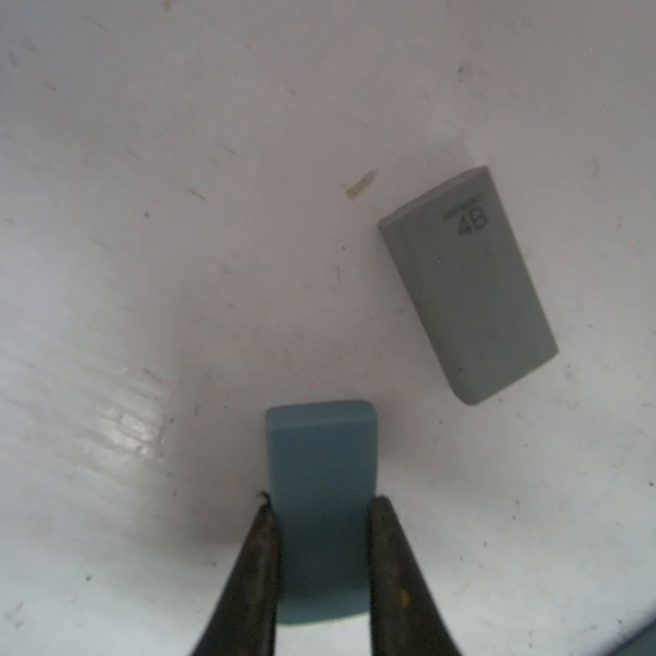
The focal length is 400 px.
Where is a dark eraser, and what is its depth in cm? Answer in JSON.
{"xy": [448, 236], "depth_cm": 8.4}
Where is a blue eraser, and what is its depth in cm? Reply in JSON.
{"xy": [321, 436], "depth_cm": 8.8}
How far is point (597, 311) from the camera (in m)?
0.101
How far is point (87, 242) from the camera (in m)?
0.084
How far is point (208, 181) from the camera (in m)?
0.085
